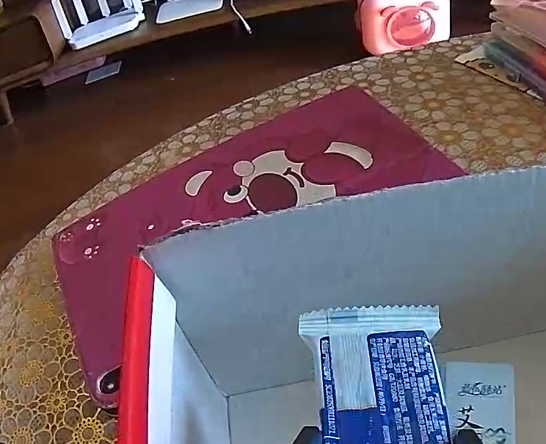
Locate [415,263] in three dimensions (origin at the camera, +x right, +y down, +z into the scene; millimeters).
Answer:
(57, 16, 215)

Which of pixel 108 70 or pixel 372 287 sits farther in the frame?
pixel 108 70

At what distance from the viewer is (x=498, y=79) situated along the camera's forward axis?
427mm

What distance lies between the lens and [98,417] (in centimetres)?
28.1

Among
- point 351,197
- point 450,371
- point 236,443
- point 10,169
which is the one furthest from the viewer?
point 10,169

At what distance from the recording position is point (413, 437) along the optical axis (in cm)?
14.3

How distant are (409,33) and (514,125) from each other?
1046 millimetres

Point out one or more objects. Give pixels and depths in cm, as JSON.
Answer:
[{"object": "blue-and-white packet", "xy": [376, 408], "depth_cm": 15.1}, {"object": "open cardboard box", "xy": [467, 232], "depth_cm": 20.5}, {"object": "round table", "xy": [5, 349], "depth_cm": 33.4}]

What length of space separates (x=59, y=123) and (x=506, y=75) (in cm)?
148.5

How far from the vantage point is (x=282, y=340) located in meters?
0.241

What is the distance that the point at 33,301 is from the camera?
1.173 feet

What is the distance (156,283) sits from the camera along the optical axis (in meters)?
0.202

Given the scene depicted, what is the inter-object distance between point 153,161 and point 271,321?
0.248 metres

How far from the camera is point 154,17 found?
1567 millimetres

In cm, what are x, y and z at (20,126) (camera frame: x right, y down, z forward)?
(-85.0, -33.7, 168.3)

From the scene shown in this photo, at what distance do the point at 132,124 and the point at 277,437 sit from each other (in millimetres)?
1355

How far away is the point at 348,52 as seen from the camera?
148.2cm

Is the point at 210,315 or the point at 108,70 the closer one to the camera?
the point at 210,315
